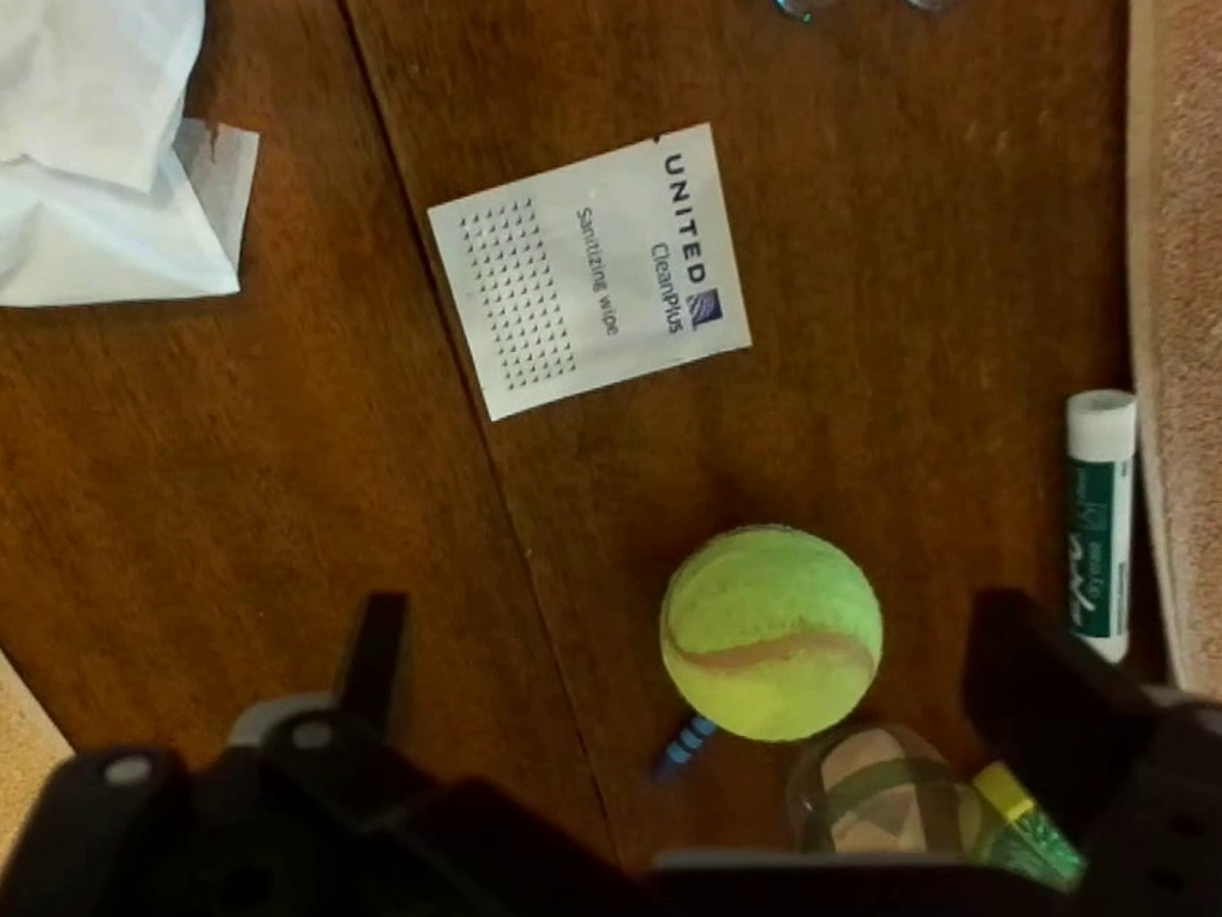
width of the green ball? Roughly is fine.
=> approximately 6 cm
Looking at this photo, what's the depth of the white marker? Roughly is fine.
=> approximately 31 cm
